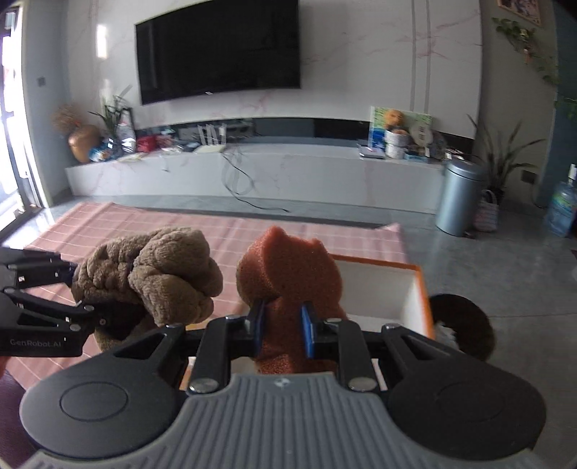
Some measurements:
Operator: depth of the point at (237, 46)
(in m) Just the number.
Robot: 1.31
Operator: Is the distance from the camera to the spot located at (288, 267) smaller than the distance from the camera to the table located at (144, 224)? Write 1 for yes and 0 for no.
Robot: 1
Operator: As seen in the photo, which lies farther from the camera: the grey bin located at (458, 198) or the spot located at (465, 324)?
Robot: grey bin
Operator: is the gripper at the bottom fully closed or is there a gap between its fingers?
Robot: partly open, there's a gap
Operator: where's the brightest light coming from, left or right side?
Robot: left side
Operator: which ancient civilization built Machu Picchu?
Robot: Machu Picchu was built by the Inca in the 15th century.
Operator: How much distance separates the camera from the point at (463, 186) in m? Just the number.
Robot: 1.17
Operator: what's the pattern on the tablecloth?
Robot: It has a pale pink and white check or stripe pattern.
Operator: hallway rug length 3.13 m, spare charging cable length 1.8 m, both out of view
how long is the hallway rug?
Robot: 3.13 m
